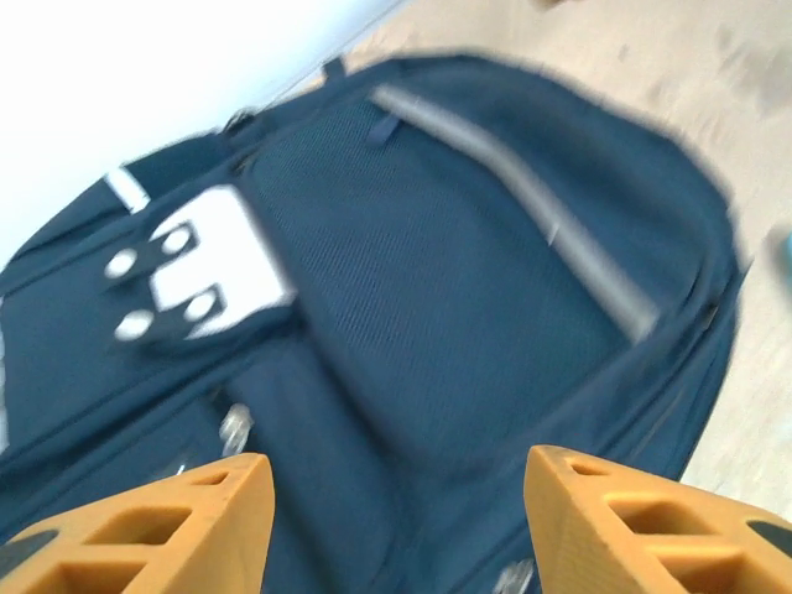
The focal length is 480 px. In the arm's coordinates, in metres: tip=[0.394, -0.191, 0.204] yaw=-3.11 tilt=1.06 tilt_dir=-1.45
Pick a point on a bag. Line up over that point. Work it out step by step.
Bag: at (427, 269)
Spot straight below the gripper: (441, 541)
Gap right in the image ≈ 0.000 m
Gap up in the image ≈ 0.123 m
Image right, in the arm's axes = (cos(yaw), sin(yaw)) = (cos(-3.11), sin(-3.11)) = (-1.000, -0.032)
Image up, in the arm's axes = (-sin(yaw), cos(yaw)) = (0.032, -1.000)
Move = gap right × image right + gap up × image up = 0.000 × (-1.000, -0.032) + 0.123 × (0.032, -1.000) = (0.004, -0.123) m
New position = tip + move = (0.394, -0.191) + (0.004, -0.123) = (0.398, -0.314) m
Length of the move = √(0.004² + (-0.123)²) = 0.123 m
Already lined up (within 0.02 m)? 0.123 ≥ 0.02, so no
